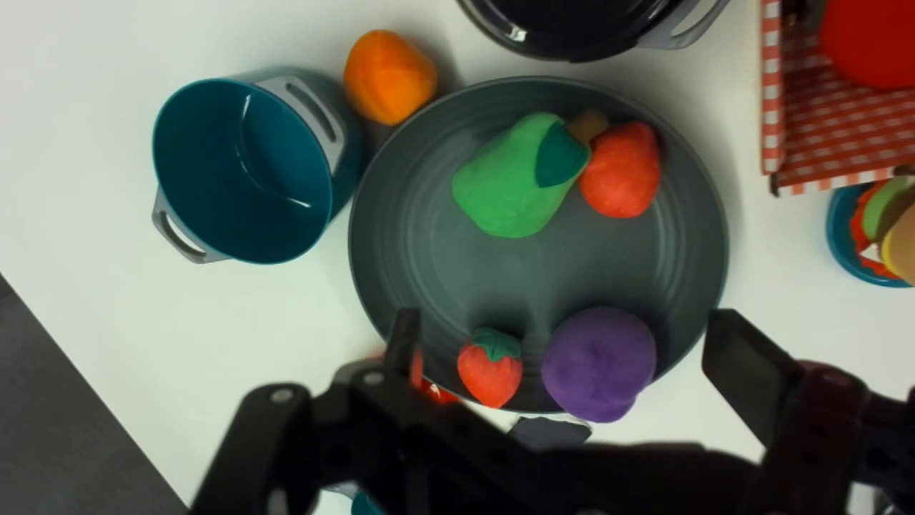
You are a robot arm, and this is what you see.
the location of the plate @ <529, 268> relative to the pear @ <515, 186>, in camera left/right, up/down, forward/back: 0.020 metres to the right, 0.048 metres down and 0.096 metres forward
For the purple plushie versus the plate @ <529, 268> in the camera frame, the vertical direction is down.
